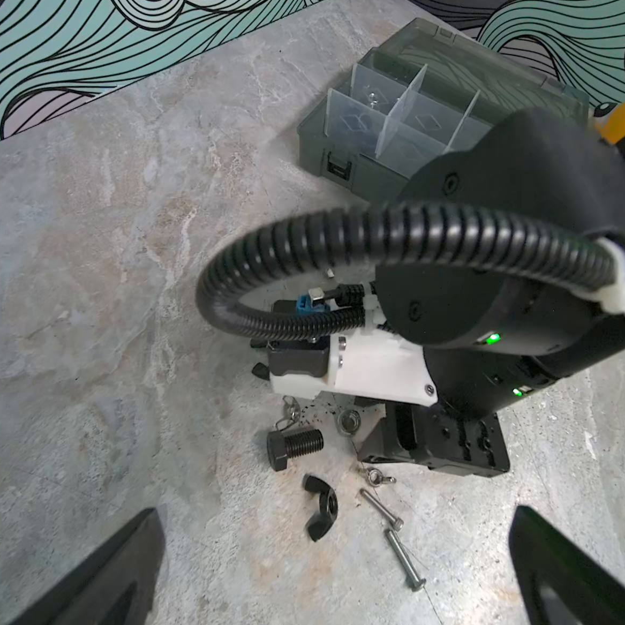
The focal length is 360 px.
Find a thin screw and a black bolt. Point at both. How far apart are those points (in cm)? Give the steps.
Thin screw: at (417, 582), depth ≈ 24.9 cm
Black bolt: at (285, 446), depth ≈ 26.7 cm
Difference across the image ≈ 12.4 cm
Depth difference = 26.7 - 24.9 = 1.8 cm
Distance = sqrt(difference across the image^2 + depth difference^2) = sqrt(12.4^2 + 1.8^2) = 12.5 cm
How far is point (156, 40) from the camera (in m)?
0.471
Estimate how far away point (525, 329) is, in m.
0.105
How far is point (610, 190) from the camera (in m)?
0.090
